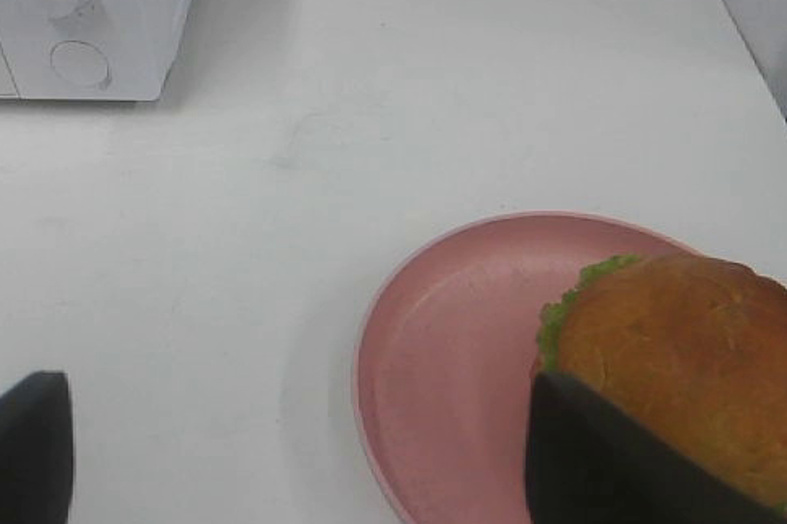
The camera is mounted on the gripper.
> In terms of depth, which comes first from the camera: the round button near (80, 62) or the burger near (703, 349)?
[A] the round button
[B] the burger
[B] the burger
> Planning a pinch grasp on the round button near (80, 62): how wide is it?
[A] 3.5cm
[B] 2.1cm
[A] 3.5cm
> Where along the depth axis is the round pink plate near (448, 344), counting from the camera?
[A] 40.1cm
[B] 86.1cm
[A] 40.1cm
